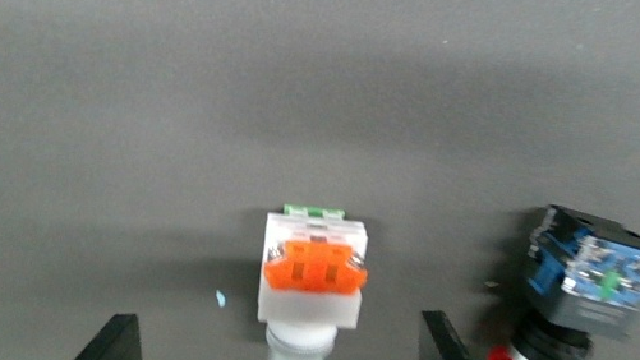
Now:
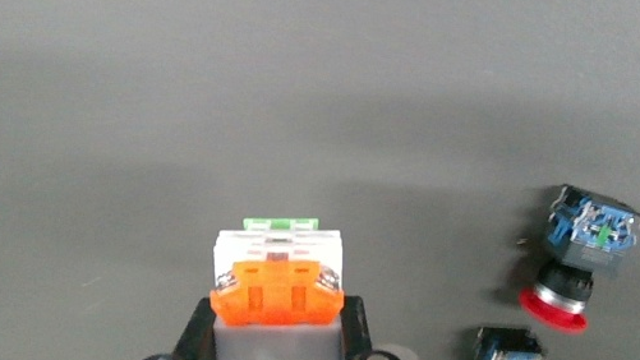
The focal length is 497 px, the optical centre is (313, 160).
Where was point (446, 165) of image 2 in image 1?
[386, 180]
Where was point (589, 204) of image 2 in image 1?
[591, 239]
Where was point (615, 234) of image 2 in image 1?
[627, 281]
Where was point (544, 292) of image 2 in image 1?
[523, 358]
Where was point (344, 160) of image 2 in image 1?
[237, 174]
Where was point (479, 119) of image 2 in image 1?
[433, 113]
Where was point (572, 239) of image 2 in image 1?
[566, 288]
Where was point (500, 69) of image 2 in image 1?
[463, 39]
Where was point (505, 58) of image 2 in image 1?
[471, 22]
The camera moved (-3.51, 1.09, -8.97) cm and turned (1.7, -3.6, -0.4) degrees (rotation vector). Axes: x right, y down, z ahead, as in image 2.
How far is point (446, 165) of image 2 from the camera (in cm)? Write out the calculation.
Same point in image 1: (386, 180)
Lens distortion: small
With the camera's turn undone = (386, 180) rotated by (-1.7, 3.6, 0.4) degrees = (418, 196)
Shift in y = 196 - 165 = 31 px
Pixels from centre = 196 - 160 = 36 px
Depth = (focal length · move down - pixels from centre · move ahead) / shift = (497 · 1.09 - 36 · (-8.97)) / 31 = (541.73 - (-322.92)) / 31 = 864.65 / 31 = 27.9 cm
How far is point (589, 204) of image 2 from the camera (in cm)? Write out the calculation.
Same point in image 1: (591, 239)
Lens distortion: small
With the camera's turn undone = (591, 239) rotated by (-1.7, 3.6, 0.4) degrees = (635, 260)
Shift in y = 260 - 204 = 56 px
Pixels from centre = 260 - 160 = 100 px
Depth = (focal length · move down - pixels from centre · move ahead) / shift = (497 · 1.09 - 100 · (-8.97)) / 56 = (541.73 - (-897)) / 56 = 1438.73 / 56 = 25.7 cm
